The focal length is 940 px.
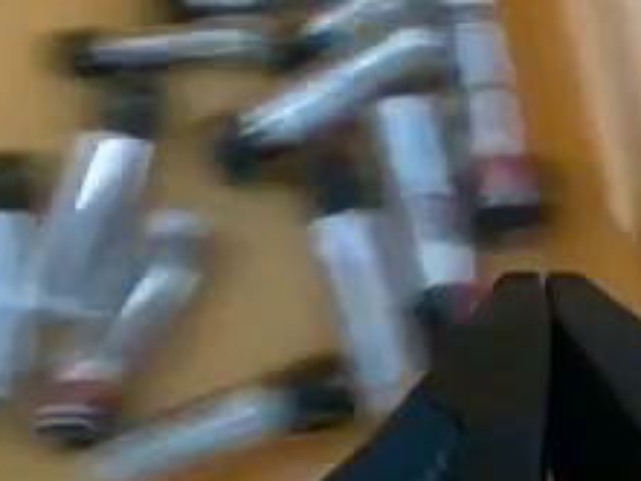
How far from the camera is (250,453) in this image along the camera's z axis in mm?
185

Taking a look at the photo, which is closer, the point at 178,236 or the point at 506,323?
the point at 506,323

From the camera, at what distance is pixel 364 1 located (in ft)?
0.611

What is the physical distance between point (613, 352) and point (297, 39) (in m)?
0.126

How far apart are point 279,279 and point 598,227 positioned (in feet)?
0.207

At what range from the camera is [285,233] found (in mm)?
191

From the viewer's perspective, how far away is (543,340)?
8.4cm

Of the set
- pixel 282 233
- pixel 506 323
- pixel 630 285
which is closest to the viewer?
pixel 506 323

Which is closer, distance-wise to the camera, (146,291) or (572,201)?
(572,201)

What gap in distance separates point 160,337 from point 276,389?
0.028 m

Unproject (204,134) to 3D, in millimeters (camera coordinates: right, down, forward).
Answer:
(-23, -22, 199)

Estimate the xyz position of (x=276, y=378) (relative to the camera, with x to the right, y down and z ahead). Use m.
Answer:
(-0.007, 0.026, 0.184)

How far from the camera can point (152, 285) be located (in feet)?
0.637

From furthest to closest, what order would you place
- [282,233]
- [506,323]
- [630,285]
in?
[282,233] > [630,285] > [506,323]

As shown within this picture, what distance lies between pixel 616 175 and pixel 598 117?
0.011m

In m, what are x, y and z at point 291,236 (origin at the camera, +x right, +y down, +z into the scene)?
(-0.005, -0.001, 0.191)

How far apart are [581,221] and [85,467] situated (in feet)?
0.351

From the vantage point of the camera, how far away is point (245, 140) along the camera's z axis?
19.2 centimetres

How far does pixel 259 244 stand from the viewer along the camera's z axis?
19.2cm

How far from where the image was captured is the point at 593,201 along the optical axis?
17.1cm

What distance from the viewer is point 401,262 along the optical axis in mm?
172

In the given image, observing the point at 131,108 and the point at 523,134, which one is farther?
the point at 131,108
